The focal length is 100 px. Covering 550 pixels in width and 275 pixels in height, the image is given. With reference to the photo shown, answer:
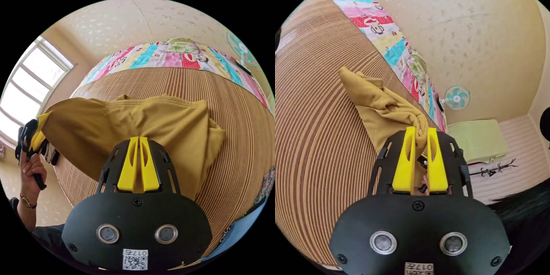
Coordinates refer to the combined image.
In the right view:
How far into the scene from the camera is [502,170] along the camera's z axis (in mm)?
1702

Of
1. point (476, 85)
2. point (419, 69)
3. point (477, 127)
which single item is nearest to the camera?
point (419, 69)

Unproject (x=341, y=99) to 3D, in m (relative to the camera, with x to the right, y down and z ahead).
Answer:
(-0.225, -0.112, 0.245)

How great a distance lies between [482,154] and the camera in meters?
1.941

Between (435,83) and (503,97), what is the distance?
169.2cm

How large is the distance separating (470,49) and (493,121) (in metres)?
1.979

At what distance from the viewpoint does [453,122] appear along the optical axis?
8.062 feet

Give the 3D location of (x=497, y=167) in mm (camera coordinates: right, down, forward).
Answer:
(2116, 800, 1791)

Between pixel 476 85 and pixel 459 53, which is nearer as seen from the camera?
pixel 459 53

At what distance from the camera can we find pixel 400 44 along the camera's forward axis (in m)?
0.743

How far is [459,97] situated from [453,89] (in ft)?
0.563

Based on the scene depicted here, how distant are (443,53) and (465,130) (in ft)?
6.190

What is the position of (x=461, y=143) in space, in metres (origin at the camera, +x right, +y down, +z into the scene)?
(1.230, 0.159, 2.261)

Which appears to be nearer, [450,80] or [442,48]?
[442,48]

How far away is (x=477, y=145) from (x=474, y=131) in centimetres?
38.3

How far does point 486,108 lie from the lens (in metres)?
1.870

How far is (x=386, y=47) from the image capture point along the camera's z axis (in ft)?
1.750

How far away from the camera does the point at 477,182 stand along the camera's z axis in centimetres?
197.4

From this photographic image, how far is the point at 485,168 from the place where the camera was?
77.39 inches

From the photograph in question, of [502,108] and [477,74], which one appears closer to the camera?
[477,74]

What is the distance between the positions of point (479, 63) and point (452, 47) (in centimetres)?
55.0

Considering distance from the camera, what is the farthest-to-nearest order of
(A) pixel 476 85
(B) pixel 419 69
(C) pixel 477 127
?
(C) pixel 477 127 → (A) pixel 476 85 → (B) pixel 419 69

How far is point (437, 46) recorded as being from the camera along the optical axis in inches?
38.47
